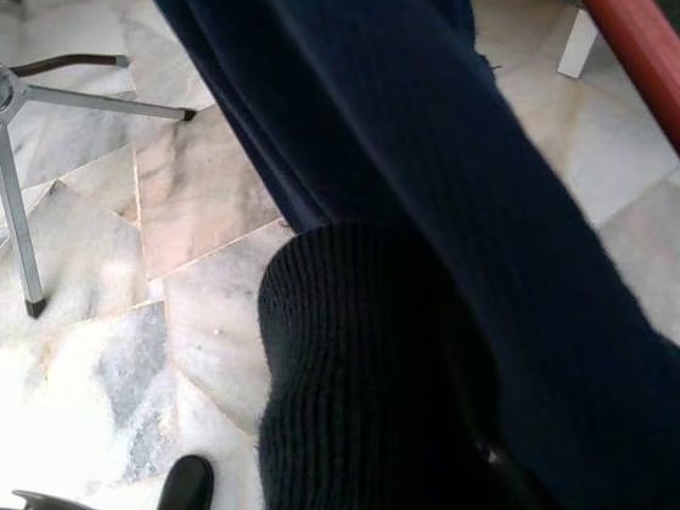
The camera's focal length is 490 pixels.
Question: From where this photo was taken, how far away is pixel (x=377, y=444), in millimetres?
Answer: 74 mm

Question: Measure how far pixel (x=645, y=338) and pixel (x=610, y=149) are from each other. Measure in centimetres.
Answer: 81.6 cm

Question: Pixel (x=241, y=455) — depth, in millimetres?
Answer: 685 mm

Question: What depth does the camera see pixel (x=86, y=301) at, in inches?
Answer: 32.5 in

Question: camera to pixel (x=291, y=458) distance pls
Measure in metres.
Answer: 0.082 m

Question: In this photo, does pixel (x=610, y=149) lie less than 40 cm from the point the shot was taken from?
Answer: Nope

